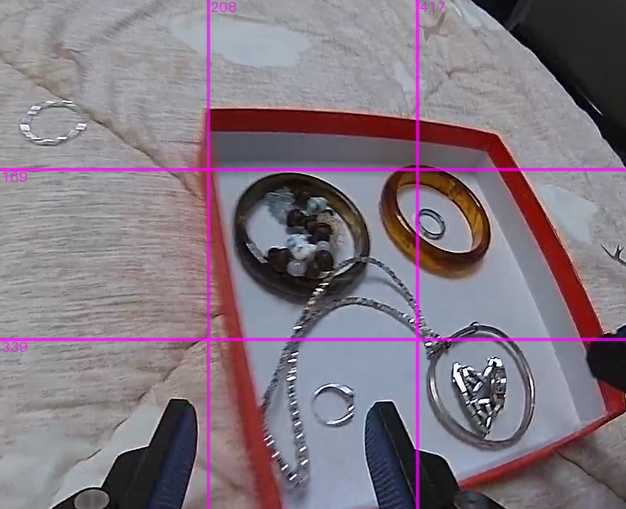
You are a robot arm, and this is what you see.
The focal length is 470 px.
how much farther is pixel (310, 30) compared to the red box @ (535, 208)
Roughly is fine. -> Around 10 cm.
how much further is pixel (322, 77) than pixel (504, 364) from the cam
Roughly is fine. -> Around 10 cm.
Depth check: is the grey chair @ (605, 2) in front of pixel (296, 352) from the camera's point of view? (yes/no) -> No.
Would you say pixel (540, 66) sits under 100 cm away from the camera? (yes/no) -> Yes.
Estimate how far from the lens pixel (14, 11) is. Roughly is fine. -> Around 29 cm.
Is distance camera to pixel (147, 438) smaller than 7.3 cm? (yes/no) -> No.
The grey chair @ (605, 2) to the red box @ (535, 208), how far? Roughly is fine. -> Around 89 cm.
